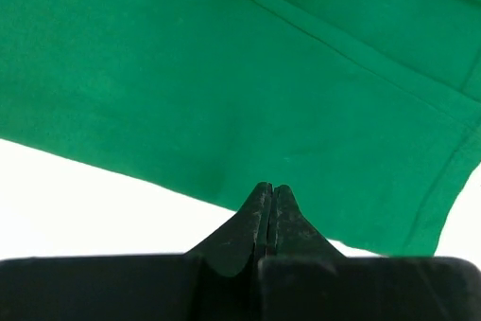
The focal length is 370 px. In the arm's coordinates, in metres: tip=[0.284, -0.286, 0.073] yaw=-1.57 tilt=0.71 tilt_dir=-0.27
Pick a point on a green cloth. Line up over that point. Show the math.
Green cloth: at (204, 57)
Spot straight below the gripper: (256, 157)
Error right in the picture ~ -0.025 m
Error up in the picture ~ 0.053 m
Picture right, in the arm's axes = (cos(yaw), sin(yaw)) = (cos(-1.57), sin(-1.57)) = (0.001, -1.000)
Picture up, in the arm's axes = (-sin(yaw), cos(yaw)) = (1.000, 0.001)
Move = error right * picture right + error up * picture up = -0.025 * (0.001, -1.000) + 0.053 * (1.000, 0.001) = (0.053, 0.025) m
New position = tip + move = (0.284, -0.286) + (0.053, 0.025) = (0.337, -0.261) m
Length of the move = sqrt(0.053**2 + 0.025**2) = 0.059 m
Already lined up (within 0.02 m)? 0.059 >= 0.02, so no
